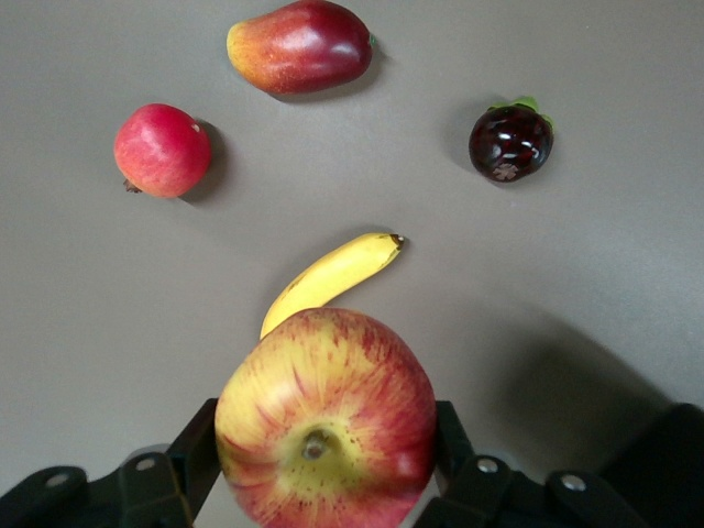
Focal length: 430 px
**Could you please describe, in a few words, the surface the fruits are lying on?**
A plain grey surface

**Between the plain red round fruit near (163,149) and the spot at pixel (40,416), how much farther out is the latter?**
Approximately 0.163 m.

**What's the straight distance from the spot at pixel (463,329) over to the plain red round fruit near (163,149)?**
Approximately 0.307 m.

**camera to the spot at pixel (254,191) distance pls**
Approximately 0.411 m.

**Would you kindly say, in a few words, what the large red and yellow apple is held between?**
The black gripper's jaws

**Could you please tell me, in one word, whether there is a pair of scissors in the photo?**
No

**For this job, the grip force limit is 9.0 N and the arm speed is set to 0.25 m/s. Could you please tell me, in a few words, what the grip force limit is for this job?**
9.0 N

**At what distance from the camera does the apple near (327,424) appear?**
Approximately 0.123 m.

